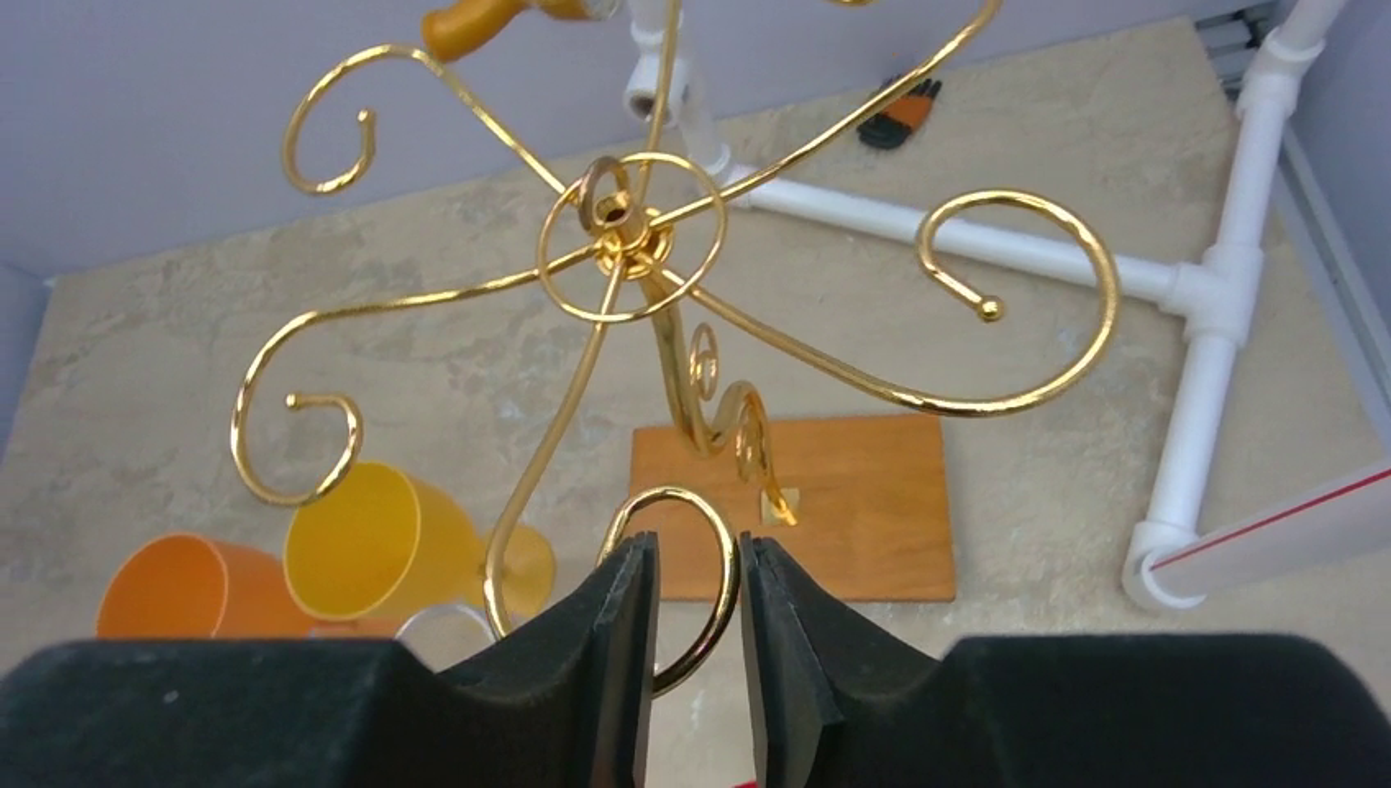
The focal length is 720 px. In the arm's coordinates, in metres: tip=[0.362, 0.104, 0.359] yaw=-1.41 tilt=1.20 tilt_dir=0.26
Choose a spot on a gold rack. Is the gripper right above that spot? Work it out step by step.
Gold rack: at (630, 229)
Spot straight below the gripper: (838, 631)
Gap right in the image ≈ -0.023 m
Gap up in the image ≈ 0.087 m
Image right, in the arm's axes = (cos(yaw), sin(yaw)) = (cos(-1.41), sin(-1.41)) = (0.160, -0.987)
Image up, in the arm's axes = (-sin(yaw), cos(yaw)) = (0.987, 0.160)
Move = gap right × image right + gap up × image up = -0.023 × (0.160, -0.987) + 0.087 × (0.987, 0.160) = (0.082, 0.037) m
Target = tip + move = (0.362, 0.104) + (0.082, 0.037) = (0.444, 0.141) m
Length of the move = √(0.082² + 0.037²) = 0.090 m
Lined up (within 0.02 m)? 0.090 ≥ 0.02, so no
